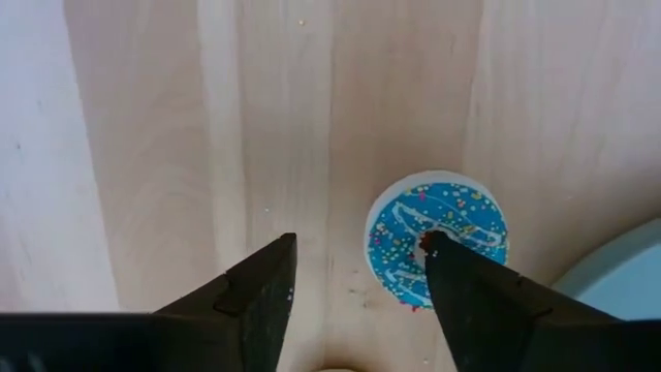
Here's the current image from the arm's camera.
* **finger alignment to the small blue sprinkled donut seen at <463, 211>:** 30 millimeters to the right, 14 millimeters up
